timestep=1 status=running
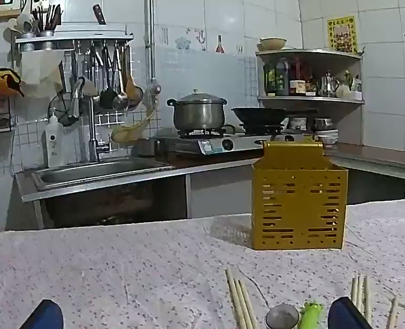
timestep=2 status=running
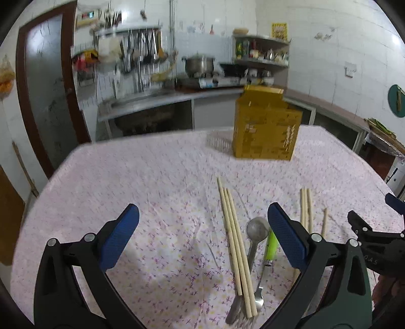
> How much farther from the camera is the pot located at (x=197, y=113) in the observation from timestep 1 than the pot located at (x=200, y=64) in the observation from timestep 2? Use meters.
0.40
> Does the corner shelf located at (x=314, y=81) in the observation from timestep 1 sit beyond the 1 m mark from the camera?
yes
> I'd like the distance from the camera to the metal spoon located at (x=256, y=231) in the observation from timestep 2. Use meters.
0.21
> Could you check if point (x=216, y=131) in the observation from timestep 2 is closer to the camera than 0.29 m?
no
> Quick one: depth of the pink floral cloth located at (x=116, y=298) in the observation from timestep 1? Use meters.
0.36
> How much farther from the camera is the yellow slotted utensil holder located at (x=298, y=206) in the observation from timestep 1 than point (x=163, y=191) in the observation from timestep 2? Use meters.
0.20
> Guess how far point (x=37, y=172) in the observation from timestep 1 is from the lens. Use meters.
1.31
